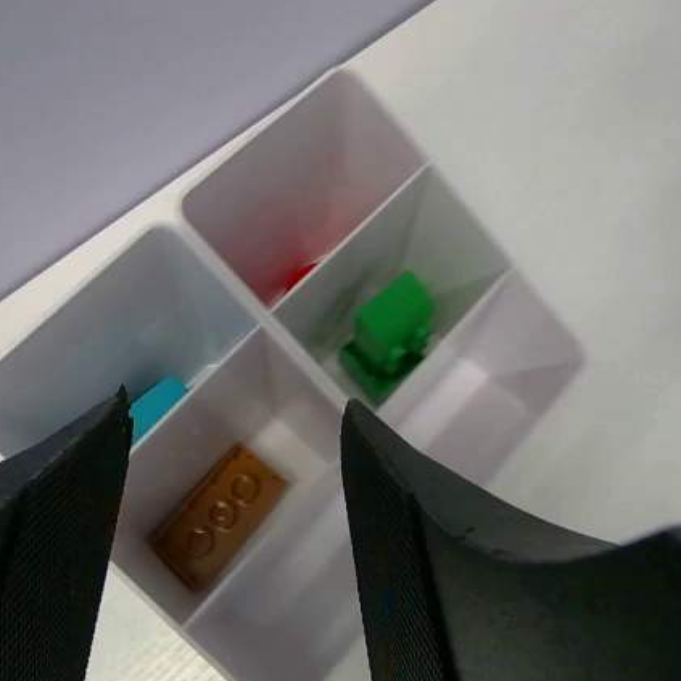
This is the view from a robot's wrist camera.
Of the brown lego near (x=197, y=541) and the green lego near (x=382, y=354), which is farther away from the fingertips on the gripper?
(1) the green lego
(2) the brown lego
2
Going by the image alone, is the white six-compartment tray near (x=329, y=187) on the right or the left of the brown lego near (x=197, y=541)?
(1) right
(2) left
1
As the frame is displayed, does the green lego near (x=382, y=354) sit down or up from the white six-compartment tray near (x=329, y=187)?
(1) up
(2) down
2
